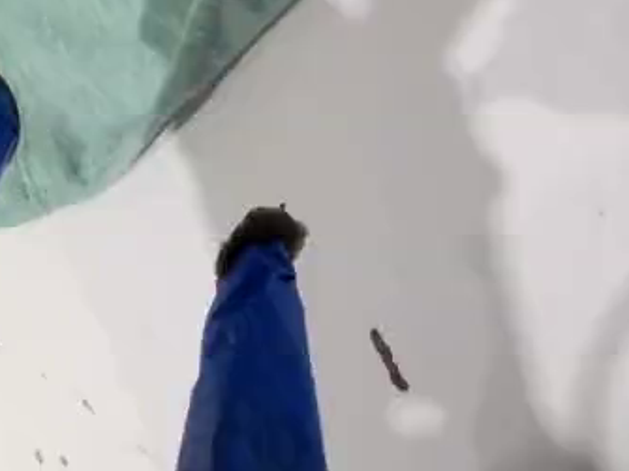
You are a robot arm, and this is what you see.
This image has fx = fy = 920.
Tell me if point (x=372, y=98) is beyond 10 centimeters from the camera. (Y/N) Y.
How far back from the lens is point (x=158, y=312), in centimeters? ~22.6 centimeters.
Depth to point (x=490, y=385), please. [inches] ~7.8 inches.
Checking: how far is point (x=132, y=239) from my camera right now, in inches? ~8.7 inches.
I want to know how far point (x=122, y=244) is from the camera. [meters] ~0.224 meters.
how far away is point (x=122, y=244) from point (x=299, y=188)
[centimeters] ~5.1 centimeters.
